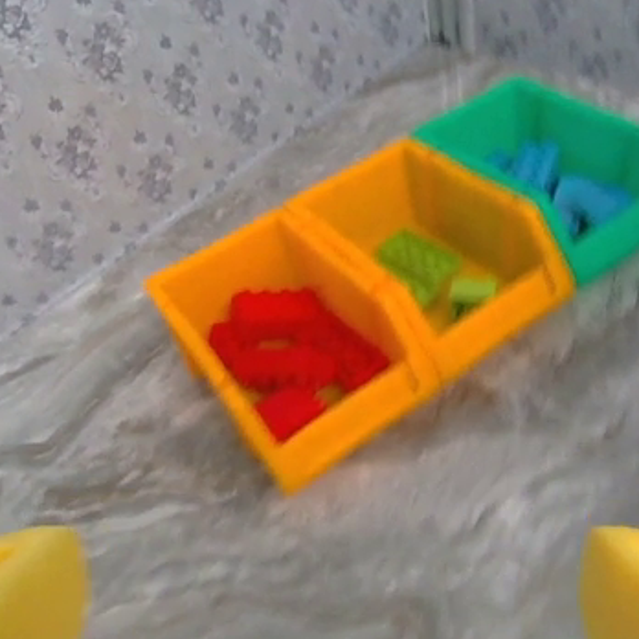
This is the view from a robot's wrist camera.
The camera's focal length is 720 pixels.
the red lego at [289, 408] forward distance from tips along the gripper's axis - 0.316 metres.
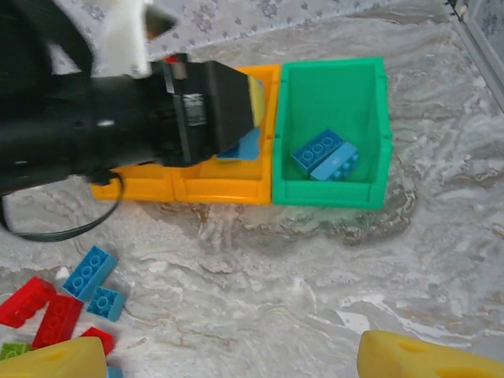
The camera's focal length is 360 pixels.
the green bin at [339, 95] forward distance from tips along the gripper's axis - 0.415 metres.
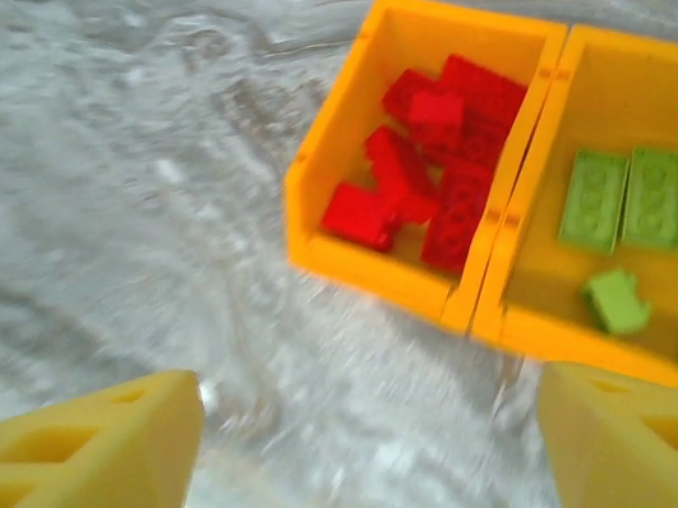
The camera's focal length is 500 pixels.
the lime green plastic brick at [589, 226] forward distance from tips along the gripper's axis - 0.198 metres.
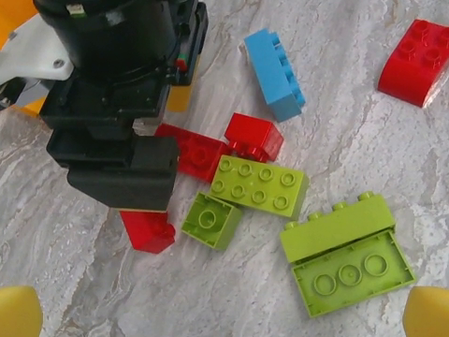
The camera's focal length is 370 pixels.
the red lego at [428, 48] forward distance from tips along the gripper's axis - 0.173 metres.
